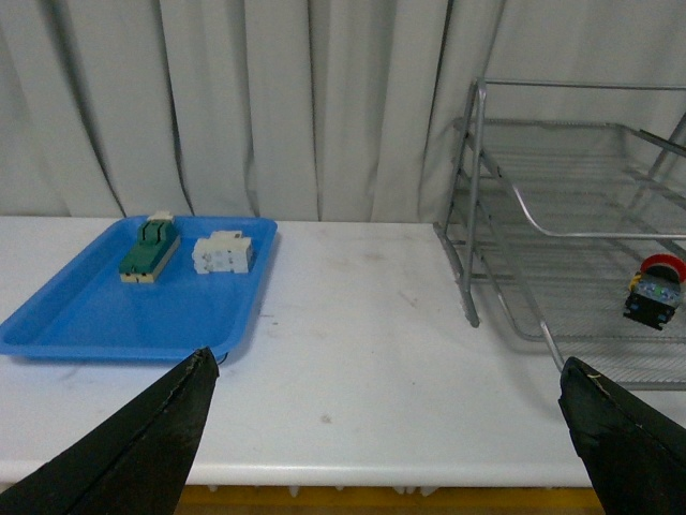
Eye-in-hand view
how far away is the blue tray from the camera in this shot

52.7 cm

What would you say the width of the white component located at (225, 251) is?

8.2 cm

